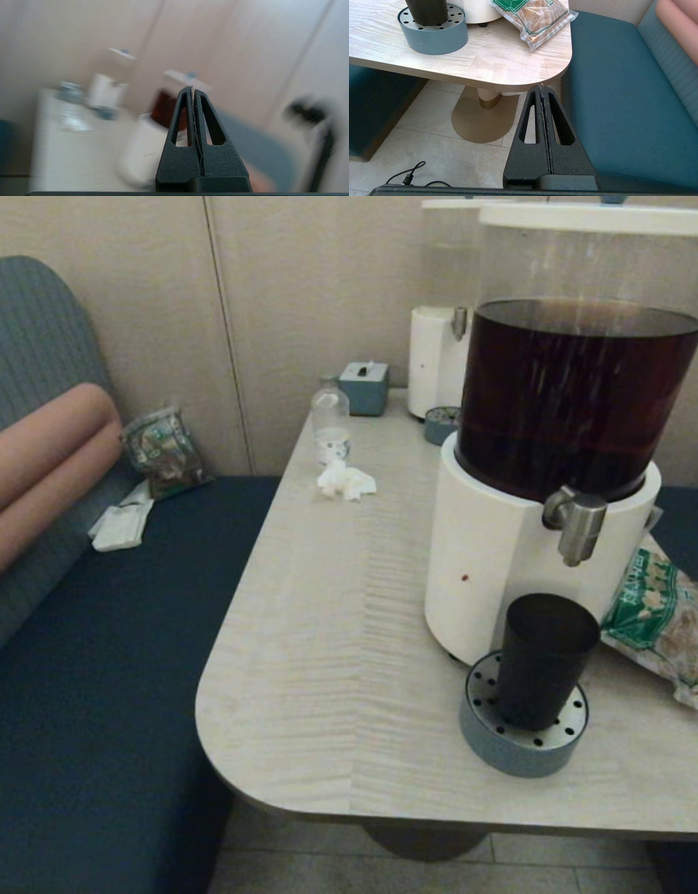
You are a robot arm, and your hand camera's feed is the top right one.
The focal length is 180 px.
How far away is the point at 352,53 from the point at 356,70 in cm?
53.4

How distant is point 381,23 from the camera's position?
388 mm

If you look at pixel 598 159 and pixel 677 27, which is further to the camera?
pixel 677 27

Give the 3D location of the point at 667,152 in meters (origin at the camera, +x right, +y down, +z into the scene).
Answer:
(0.501, 0.188, 0.609)

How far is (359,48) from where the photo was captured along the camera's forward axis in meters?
0.329

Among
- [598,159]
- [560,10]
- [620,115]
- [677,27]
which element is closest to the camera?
[560,10]

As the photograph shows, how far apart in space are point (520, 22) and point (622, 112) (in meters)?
0.558

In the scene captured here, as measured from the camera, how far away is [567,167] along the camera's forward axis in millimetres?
69

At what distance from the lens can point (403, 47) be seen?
1.122 feet

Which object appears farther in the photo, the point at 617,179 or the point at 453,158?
the point at 453,158

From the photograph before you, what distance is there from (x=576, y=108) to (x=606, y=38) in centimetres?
60.3

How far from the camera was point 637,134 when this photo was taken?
64.3 cm

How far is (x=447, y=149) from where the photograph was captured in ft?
3.123

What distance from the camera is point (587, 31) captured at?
1.079m

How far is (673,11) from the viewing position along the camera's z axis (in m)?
0.877

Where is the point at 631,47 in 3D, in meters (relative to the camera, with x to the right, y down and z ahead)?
(0.623, -0.301, 1.015)

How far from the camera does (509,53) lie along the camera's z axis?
1.214ft

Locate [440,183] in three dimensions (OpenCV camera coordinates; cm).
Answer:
(-40.7, 41.0, 84.6)

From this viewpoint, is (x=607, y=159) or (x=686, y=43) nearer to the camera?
(x=607, y=159)

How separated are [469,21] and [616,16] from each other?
4.042ft

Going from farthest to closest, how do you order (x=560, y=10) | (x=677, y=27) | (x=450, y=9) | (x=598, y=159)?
(x=677, y=27) > (x=598, y=159) > (x=560, y=10) > (x=450, y=9)

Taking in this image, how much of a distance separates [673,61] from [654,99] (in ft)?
1.028

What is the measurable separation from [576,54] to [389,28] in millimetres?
790
